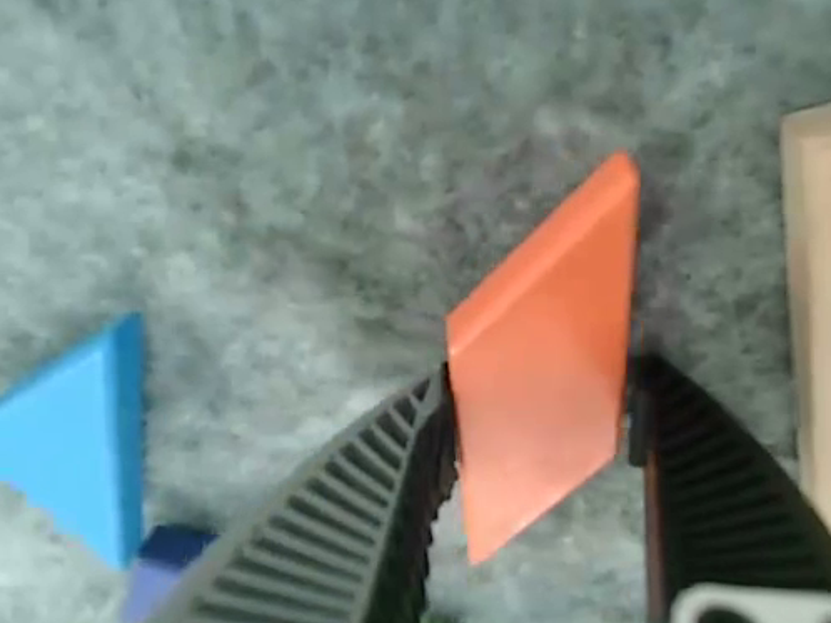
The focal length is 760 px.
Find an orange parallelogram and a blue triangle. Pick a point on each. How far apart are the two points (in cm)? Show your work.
Orange parallelogram: at (544, 361), depth: about 10.3 cm
Blue triangle: at (74, 436), depth: about 11.2 cm
Difference across the image: about 7.0 cm
Depth difference = 11.2 - 10.3 = 0.9 cm
Distance = sqrt(difference across the image^2 + depth difference^2) = sqrt(7.0^2 + 0.9^2) = 7.1 cm
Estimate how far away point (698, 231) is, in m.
0.098
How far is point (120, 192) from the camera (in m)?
0.097
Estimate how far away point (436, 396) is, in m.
0.106
